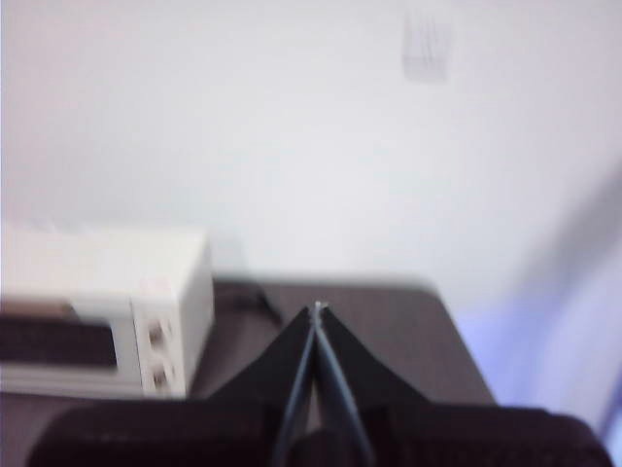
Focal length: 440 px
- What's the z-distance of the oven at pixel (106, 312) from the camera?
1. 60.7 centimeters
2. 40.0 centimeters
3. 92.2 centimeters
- 1
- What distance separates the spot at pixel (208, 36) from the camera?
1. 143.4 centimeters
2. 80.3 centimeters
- 2
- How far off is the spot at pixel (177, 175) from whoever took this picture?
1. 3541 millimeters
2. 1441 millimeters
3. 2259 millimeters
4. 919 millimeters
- 4
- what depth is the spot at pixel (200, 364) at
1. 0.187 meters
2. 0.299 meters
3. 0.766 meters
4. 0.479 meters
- 3
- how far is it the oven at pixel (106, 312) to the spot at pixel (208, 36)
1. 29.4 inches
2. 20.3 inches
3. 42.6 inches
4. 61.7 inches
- 2
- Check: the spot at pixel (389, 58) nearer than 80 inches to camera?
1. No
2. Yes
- 2
